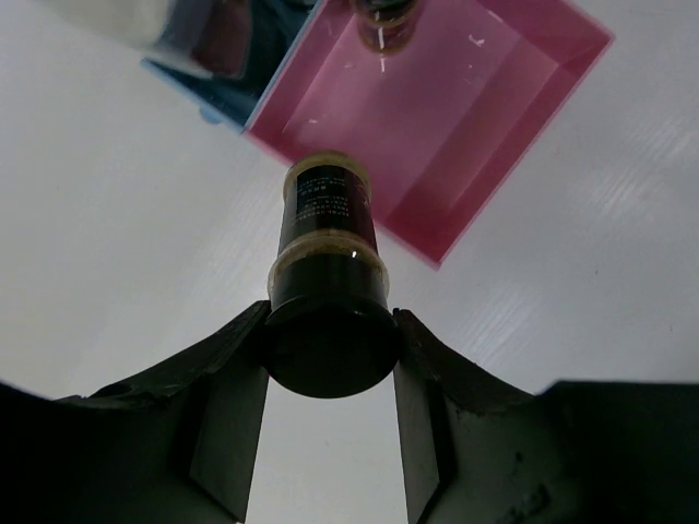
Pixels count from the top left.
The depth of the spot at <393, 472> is 39.6cm.
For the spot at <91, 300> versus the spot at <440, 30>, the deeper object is the spot at <91, 300>.
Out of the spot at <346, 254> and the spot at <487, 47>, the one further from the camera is the spot at <487, 47>.
